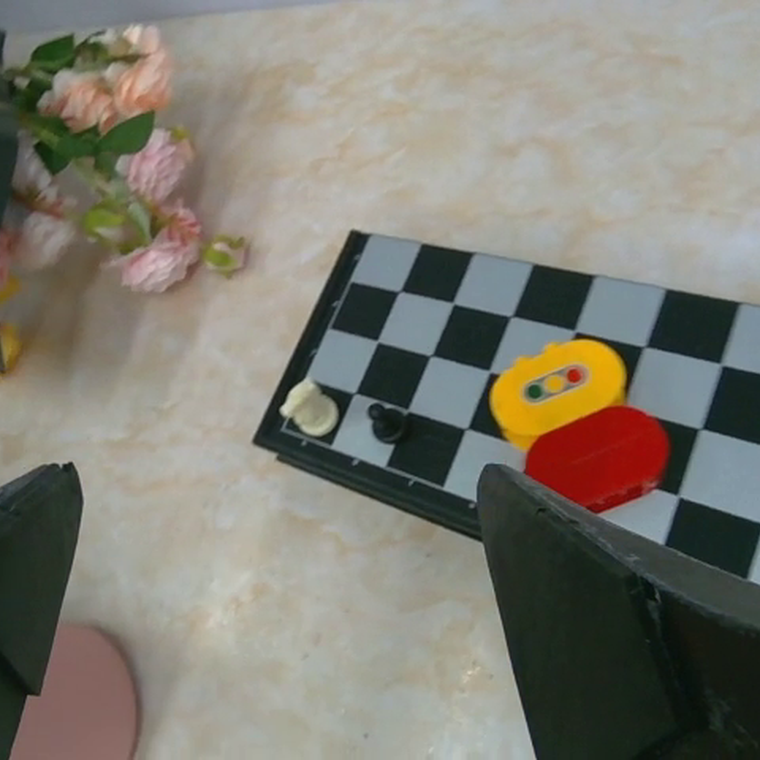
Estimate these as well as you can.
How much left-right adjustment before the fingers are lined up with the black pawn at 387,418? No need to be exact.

57 mm to the right.

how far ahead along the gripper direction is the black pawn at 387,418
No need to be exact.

148 mm.

